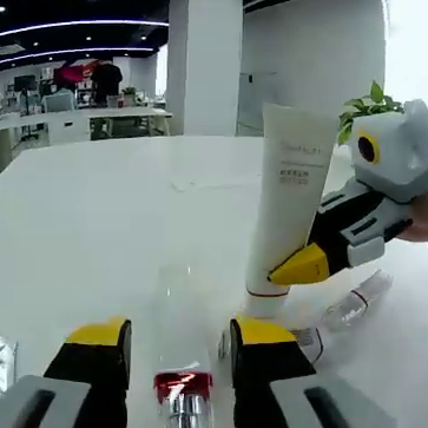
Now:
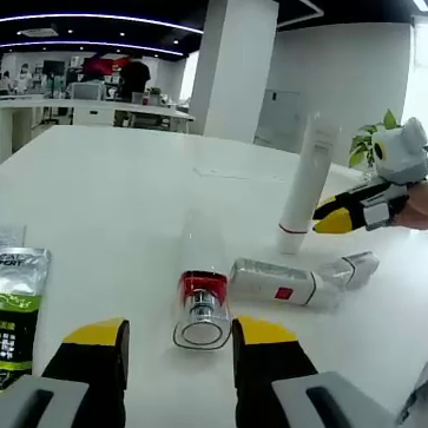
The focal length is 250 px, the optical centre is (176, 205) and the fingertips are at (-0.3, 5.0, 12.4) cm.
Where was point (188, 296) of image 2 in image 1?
[165, 400]
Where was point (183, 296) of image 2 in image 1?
[160, 398]
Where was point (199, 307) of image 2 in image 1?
[179, 416]
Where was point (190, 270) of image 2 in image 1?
[164, 372]
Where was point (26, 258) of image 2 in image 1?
out of view
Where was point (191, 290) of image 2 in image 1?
[167, 395]
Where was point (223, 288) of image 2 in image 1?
[207, 383]
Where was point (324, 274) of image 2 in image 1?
[332, 321]
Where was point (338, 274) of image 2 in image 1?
[349, 314]
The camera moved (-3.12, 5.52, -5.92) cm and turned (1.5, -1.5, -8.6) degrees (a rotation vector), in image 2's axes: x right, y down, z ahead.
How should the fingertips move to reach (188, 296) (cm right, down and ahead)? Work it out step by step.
Match in image 1: (165, 400)
Lens distortion: too large to triangulate
Estimated depth ≈ 17.1 cm
Right of the camera ≈ 0.9 cm
Down from the camera ≈ 6.5 cm
From the fingertips = (right, down, depth) − fingertips = (0.9, 6.5, 17.1) − (-0.3, 5.0, 12.4) = (1.2, 1.5, 4.7) cm
Between the fingers? no
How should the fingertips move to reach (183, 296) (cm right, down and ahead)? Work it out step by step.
Match in image 1: (160, 398)
Lens distortion: too large to triangulate
Estimated depth ≈ 17.5 cm
Right of the camera ≈ 0.5 cm
Down from the camera ≈ 6.7 cm
From the fingertips = (right, down, depth) − fingertips = (0.5, 6.7, 17.5) − (-0.3, 5.0, 12.4) = (0.8, 1.7, 5.1) cm
Between the fingers? no
